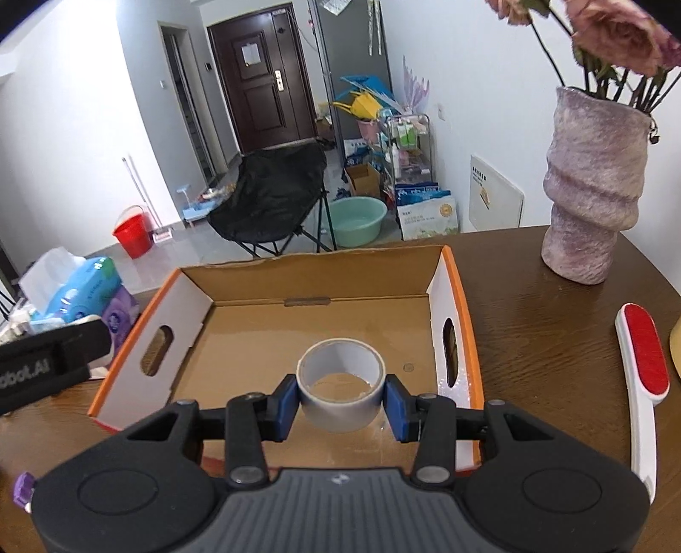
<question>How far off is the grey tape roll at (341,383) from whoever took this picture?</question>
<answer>The camera is 292 millimetres from the grey tape roll at (341,383).</answer>
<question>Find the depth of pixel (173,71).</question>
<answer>I'd say 2285 millimetres.</answer>
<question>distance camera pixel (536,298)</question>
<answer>339 millimetres, roughly.</answer>
